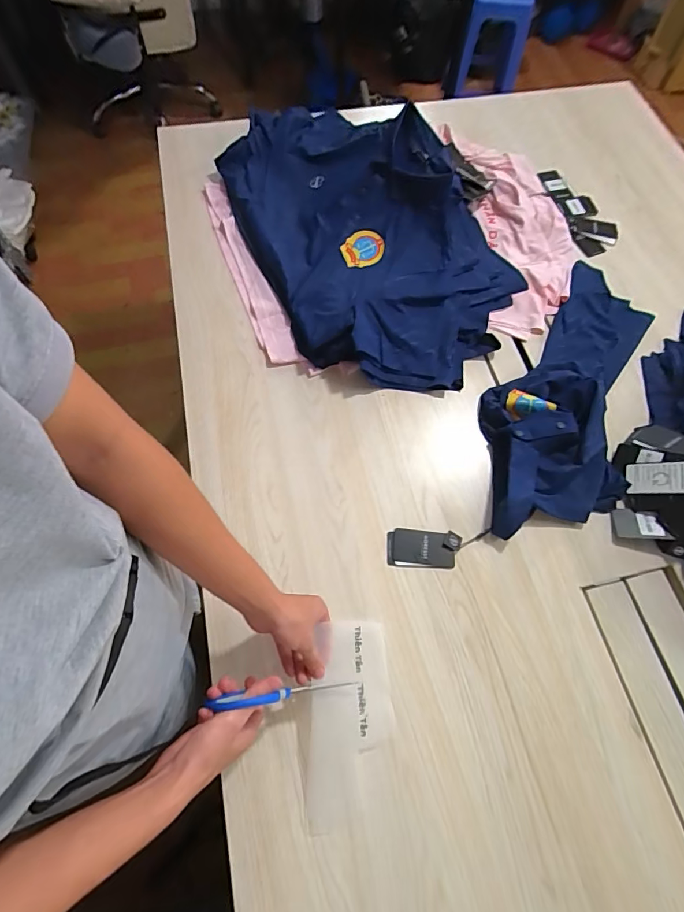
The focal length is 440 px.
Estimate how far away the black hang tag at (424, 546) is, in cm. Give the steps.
Edge pixels: (386, 542), (461, 546)
Physical size ≈ 11.0 cm
Apparent size = sqrt((461 - 386)^2 + (546 - 542)^2) = 75 px
Distance from the camera = focal length * physical size / apparent size = 440 * 11.0 / 75 = 64.5 cm
